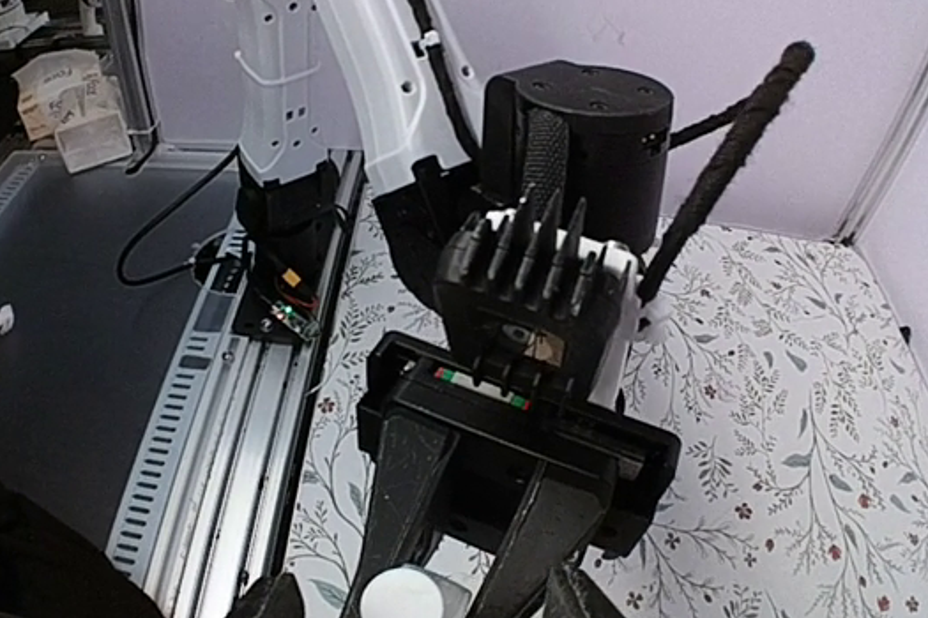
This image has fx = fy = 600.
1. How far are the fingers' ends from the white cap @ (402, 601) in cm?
2.0 cm
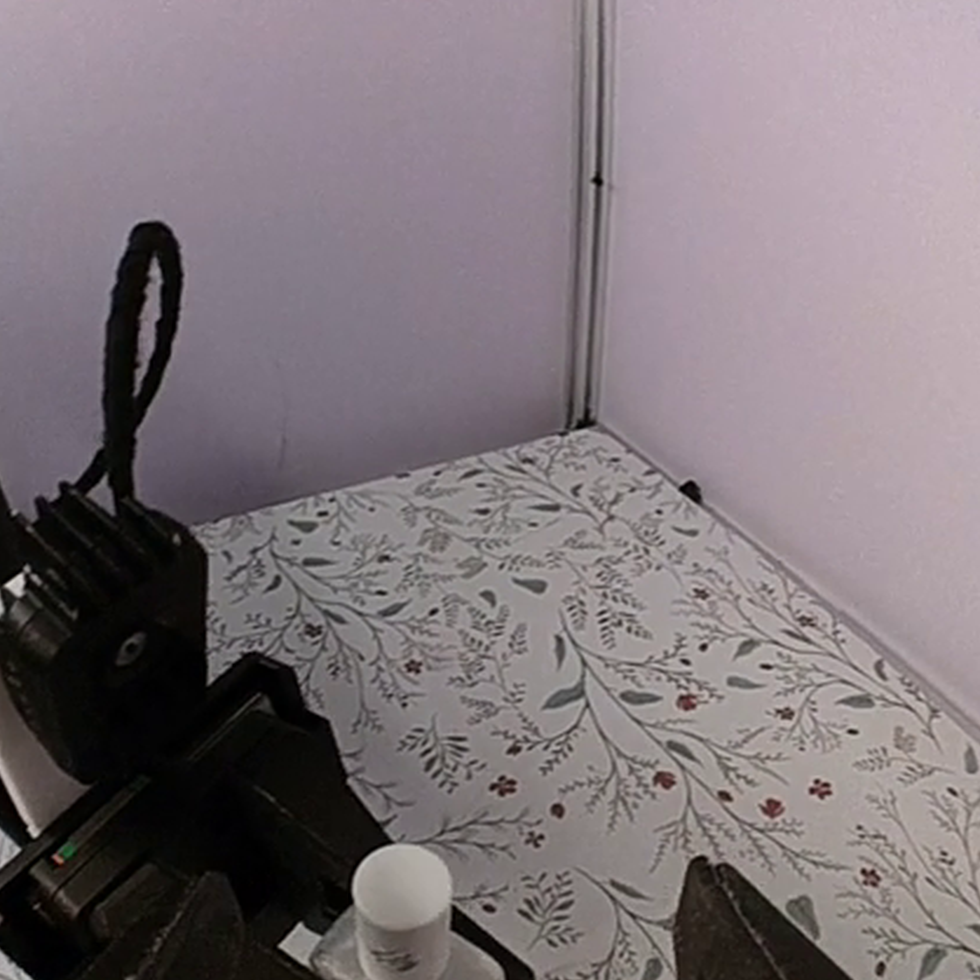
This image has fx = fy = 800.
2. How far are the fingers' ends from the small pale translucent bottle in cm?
3.3 cm
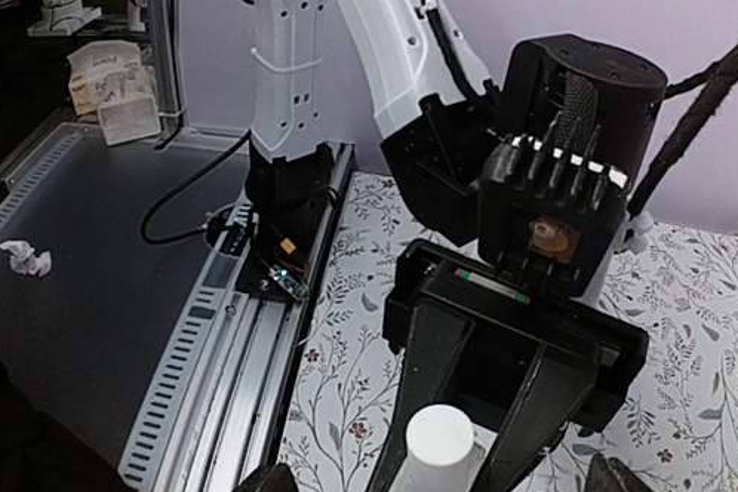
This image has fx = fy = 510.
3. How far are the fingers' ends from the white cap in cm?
1.5 cm
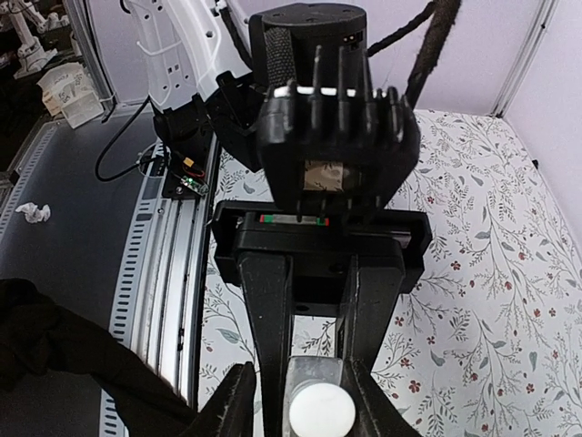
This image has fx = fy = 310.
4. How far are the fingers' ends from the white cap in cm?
3.2 cm
